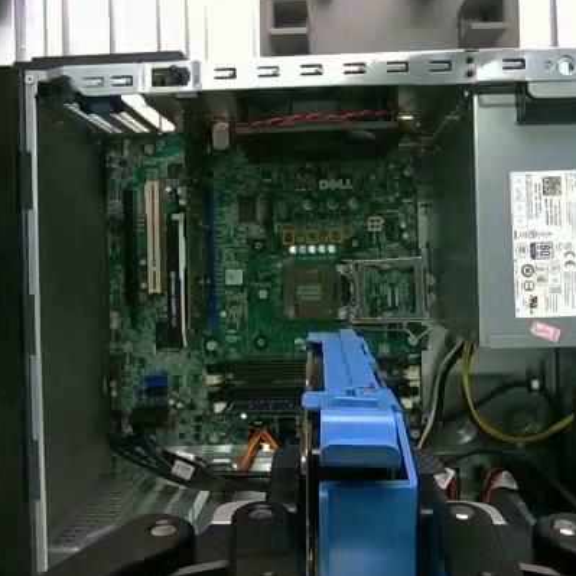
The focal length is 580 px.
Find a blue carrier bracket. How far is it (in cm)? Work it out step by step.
Position in the image: (367, 508)
Edges: (321, 467), (411, 458)
Span in the image = sqrt((411 - 321)^2 + (467 - 458)^2) = 90 px
True span: about 2.1 cm
Depth = focal length * true span / span in the image = 580 * 2.1 / 90 = 13.5 cm
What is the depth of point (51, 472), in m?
0.311
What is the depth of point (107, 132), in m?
0.435
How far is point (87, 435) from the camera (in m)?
0.388
